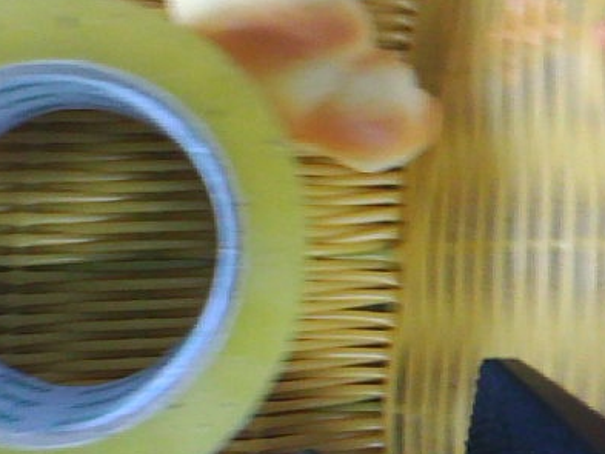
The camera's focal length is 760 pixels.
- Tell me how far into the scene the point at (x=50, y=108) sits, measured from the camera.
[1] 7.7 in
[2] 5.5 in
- [1] 7.7 in
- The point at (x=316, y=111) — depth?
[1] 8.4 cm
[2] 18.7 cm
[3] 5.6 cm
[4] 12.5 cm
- [2] 18.7 cm
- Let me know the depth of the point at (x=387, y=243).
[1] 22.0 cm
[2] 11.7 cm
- [1] 22.0 cm
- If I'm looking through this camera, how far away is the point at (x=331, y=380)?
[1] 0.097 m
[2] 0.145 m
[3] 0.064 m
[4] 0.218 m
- [4] 0.218 m
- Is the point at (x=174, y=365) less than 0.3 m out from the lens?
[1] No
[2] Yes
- [2] Yes
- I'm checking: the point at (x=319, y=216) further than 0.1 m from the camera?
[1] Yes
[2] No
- [1] Yes
